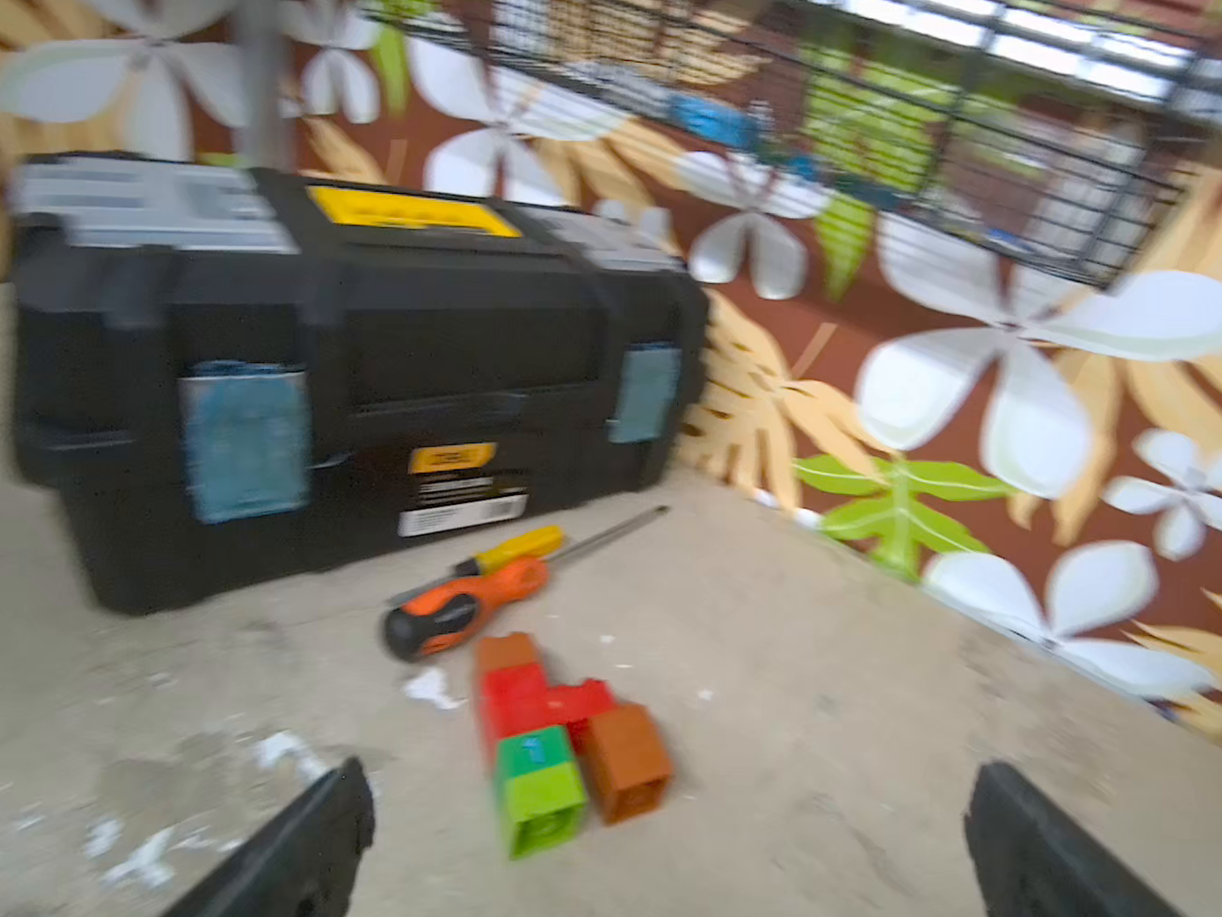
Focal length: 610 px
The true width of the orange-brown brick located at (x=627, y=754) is 38 mm.
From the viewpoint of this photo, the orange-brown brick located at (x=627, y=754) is 304 mm away.
